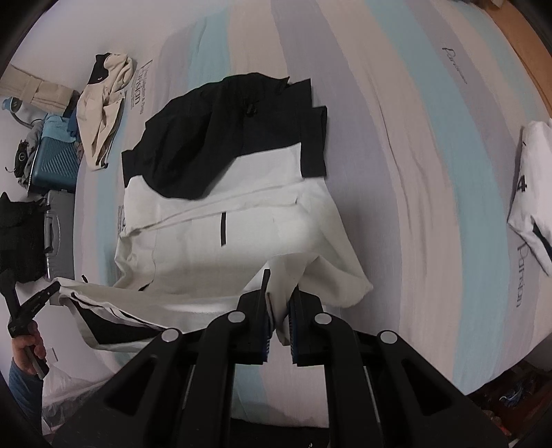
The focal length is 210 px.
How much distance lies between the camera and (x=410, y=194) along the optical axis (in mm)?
315

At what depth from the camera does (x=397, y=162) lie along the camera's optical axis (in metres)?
0.325

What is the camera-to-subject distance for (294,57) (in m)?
0.402

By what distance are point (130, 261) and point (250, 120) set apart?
0.457m

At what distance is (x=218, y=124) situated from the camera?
0.330 meters

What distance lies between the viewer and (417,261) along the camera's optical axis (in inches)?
11.85

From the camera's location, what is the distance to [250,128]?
15.71 inches

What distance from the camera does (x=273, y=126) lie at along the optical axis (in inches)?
14.90

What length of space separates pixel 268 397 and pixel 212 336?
17.46 inches

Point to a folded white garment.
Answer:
(531, 193)

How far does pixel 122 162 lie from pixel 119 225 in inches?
7.22

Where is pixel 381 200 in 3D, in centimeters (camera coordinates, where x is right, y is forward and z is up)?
(17.5, 32.8, 3.7)

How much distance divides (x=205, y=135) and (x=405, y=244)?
391 mm

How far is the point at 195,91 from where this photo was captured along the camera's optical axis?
35.3 cm

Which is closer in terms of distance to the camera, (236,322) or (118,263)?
(236,322)

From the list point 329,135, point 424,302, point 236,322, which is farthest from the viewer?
point 329,135

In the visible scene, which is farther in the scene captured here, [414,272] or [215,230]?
[215,230]

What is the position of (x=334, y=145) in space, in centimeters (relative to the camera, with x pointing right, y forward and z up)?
(10.2, 36.1, 14.3)
